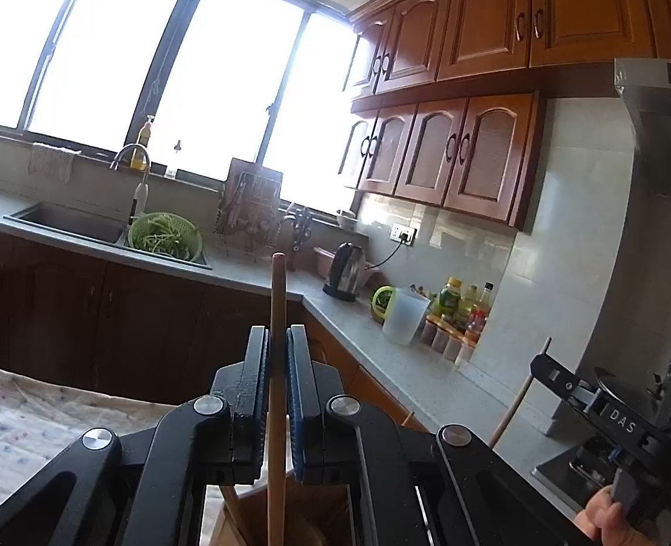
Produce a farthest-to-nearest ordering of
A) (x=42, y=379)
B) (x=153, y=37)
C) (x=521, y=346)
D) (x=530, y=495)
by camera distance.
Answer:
(x=153, y=37)
(x=42, y=379)
(x=521, y=346)
(x=530, y=495)

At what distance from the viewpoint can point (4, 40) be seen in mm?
997

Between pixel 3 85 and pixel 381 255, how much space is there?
226.9 centimetres

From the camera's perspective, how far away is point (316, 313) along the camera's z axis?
1.243 meters

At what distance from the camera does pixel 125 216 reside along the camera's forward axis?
4.709 ft

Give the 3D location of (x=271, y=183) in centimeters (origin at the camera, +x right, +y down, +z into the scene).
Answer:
(-28.8, -40.7, 160.3)

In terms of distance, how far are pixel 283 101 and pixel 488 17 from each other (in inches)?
49.16

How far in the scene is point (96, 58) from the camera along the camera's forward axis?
131.9 centimetres

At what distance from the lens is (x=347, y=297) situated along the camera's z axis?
1.494m

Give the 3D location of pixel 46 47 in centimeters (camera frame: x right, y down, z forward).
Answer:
(-144.0, -115.7, 114.1)

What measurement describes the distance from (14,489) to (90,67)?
1920mm

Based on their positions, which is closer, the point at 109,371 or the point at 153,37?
the point at 109,371

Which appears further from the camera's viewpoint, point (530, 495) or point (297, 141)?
point (297, 141)

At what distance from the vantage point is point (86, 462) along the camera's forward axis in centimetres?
5.4

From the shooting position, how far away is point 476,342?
3.667 ft

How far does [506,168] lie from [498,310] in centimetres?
41.5

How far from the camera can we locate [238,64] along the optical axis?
167.3 cm

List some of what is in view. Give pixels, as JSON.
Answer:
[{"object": "wooden chopstick", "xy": [275, 447]}]
